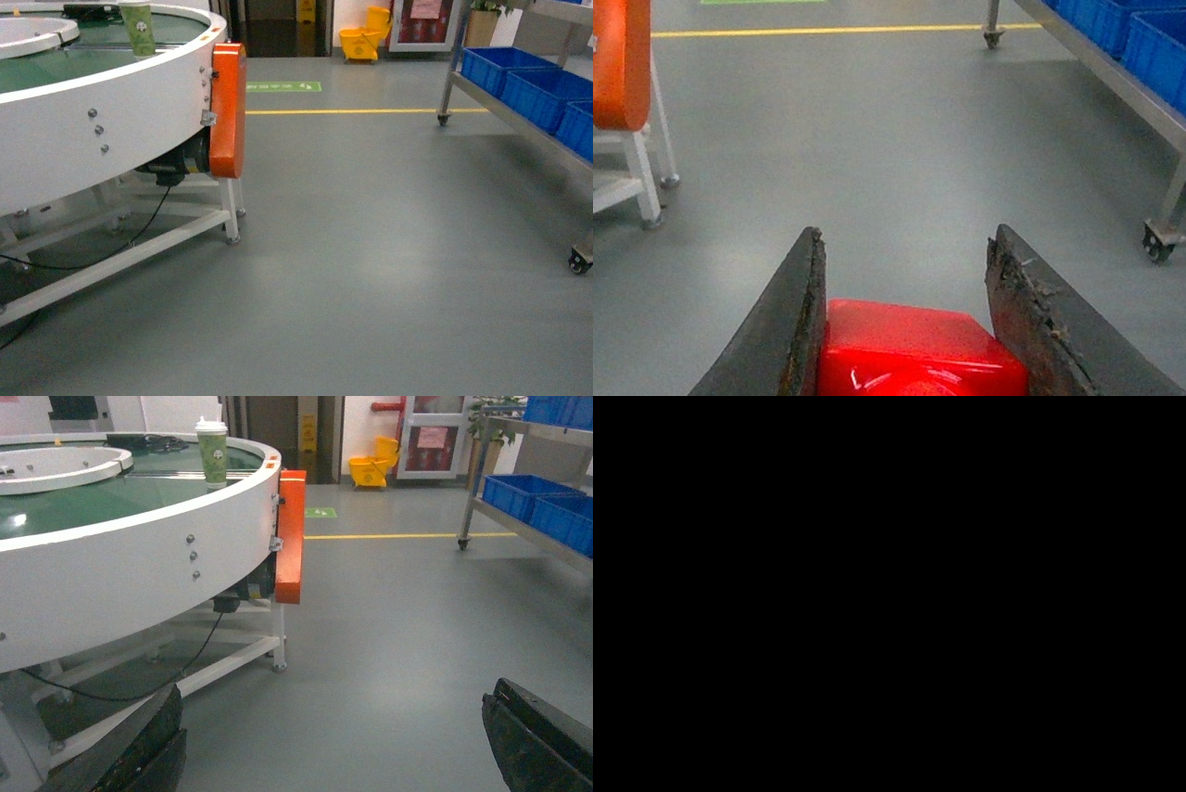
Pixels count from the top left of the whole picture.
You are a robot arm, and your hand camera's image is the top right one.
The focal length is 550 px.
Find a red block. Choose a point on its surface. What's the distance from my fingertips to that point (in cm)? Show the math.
Where the fingertips would meet: pixel (902, 257), depth ~ 10.1 cm
Red block: pixel (915, 371), depth ~ 7.7 cm
Forward = object depth - fingertip depth = 7.7 - 10.1 = -2.4 cm
Right of the fingertips ~ 0.0 cm
Down from the fingertips ~ 1.0 cm
Total distance = sqrt(forward**2 + right**2 + down**2) = sqrt((-2.4)**2 + 0.0**2 + 1.0**2) = 2.6 cm
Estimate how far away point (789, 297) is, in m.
0.074
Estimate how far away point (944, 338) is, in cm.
8.3
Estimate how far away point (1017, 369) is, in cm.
8.1
